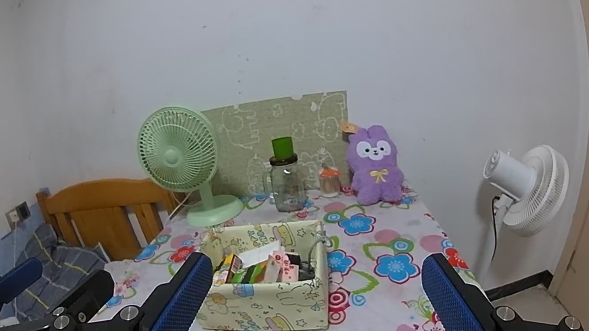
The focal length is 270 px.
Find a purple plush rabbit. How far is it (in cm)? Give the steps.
Pixel: (376, 165)
Endpoints: (351, 170), (397, 161)
Size in pixels = √((397 − 351)² + (170 − 161)²) = 47 px
Real size ≈ 12.2 cm
Depth = focal length × real size ÷ size in pixels = 270 × 12.2 ÷ 47 = 70.1 cm
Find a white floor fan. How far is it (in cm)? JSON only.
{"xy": [526, 187], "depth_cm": 61.1}
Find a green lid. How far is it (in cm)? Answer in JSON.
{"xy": [283, 148], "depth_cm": 65.6}
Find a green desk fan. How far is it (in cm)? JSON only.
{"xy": [180, 156], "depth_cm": 55.9}
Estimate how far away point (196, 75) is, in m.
0.709
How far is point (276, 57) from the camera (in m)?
0.699
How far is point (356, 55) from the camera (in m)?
0.695
